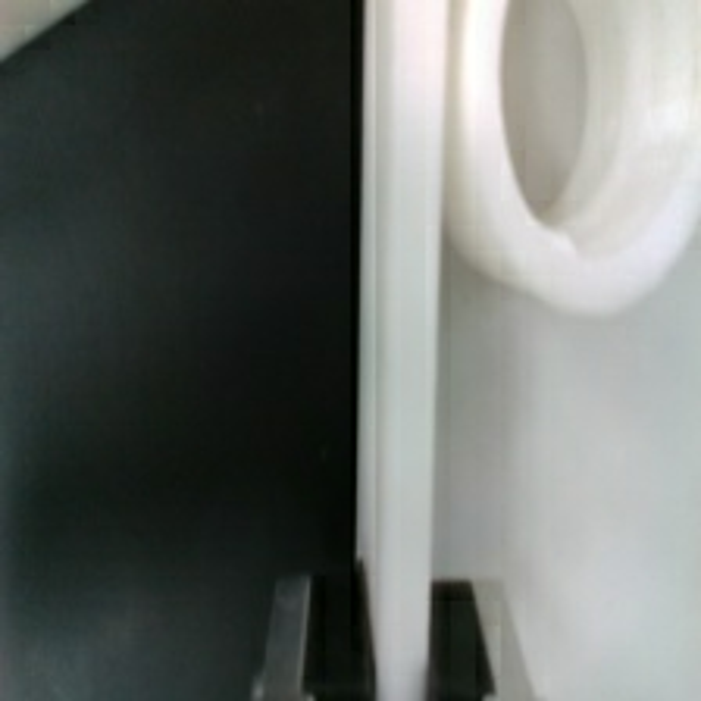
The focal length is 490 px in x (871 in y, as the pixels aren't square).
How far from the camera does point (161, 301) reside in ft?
0.339

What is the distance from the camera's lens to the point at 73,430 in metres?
0.104
